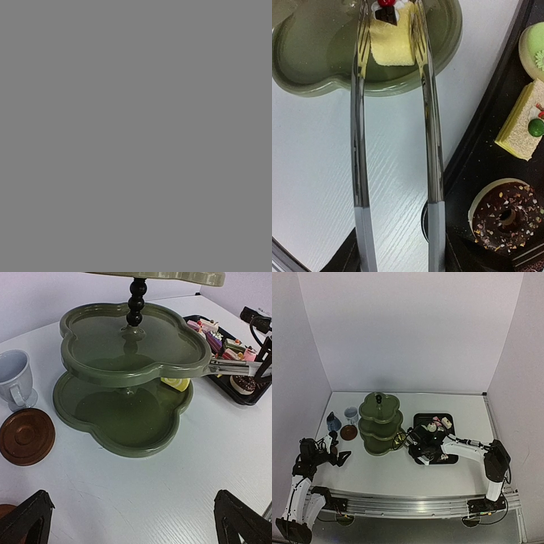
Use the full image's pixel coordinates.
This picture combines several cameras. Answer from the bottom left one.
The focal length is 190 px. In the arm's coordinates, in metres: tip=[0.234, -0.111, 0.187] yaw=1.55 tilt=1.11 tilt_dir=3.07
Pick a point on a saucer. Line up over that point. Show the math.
Saucer: pixel (26, 436)
Going straight down, the gripper lands at: (120, 522)
Gap right in the image ≈ -0.168 m
Gap up in the image ≈ 0.123 m
Image right, in the arm's axes = (cos(yaw), sin(yaw)) = (cos(1.55), sin(1.55)) = (0.021, 1.000)
Image up, in the arm's axes = (-sin(yaw), cos(yaw)) = (-1.000, 0.021)
Move = gap right × image right + gap up × image up = -0.168 × (0.021, 1.000) + 0.123 × (-1.000, 0.021) = (-0.127, -0.165) m
New position = tip + move = (0.234, -0.111) + (-0.127, -0.165) = (0.107, -0.276) m
Distance to move = √((-0.127)² + (-0.165)²) = 0.208 m
Lined up already (within 0.02 m)? 0.208 ≥ 0.02, so no
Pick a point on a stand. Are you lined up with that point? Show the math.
Stand: pixel (123, 442)
Going straight down, the gripper lands at: (120, 522)
Gap right in the image ≈ 0.001 m
Gap up in the image ≈ 0.128 m
Image right, in the arm's axes = (cos(yaw), sin(yaw)) = (cos(1.55), sin(1.55)) = (0.021, 1.000)
Image up, in the arm's axes = (-sin(yaw), cos(yaw)) = (-1.000, 0.021)
Move = gap right × image right + gap up × image up = 0.001 × (0.021, 1.000) + 0.128 × (-1.000, 0.021) = (-0.128, 0.004) m
New position = tip + move = (0.234, -0.111) + (-0.128, 0.004) = (0.106, -0.107) m
Distance to move = √((-0.128)² + 0.004²) = 0.128 m
Lined up (within 0.02 m)? 0.128 ≥ 0.02, so no
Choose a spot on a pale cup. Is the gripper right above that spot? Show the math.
Pale cup: pixel (12, 380)
Going straight down, the gripper lands at: (120, 522)
Gap right in the image ≈ -0.180 m
Gap up in the image ≈ 0.169 m
Image right, in the arm's axes = (cos(yaw), sin(yaw)) = (cos(1.55), sin(1.55)) = (0.021, 1.000)
Image up, in the arm's axes = (-sin(yaw), cos(yaw)) = (-1.000, 0.021)
Move = gap right × image right + gap up × image up = -0.180 × (0.021, 1.000) + 0.169 × (-1.000, 0.021) = (-0.173, -0.176) m
New position = tip + move = (0.234, -0.111) + (-0.173, -0.176) = (0.061, -0.287) m
Distance to move = √((-0.173)² + (-0.176)²) = 0.247 m
Lined up (within 0.02 m)? 0.247 ≥ 0.02, so no
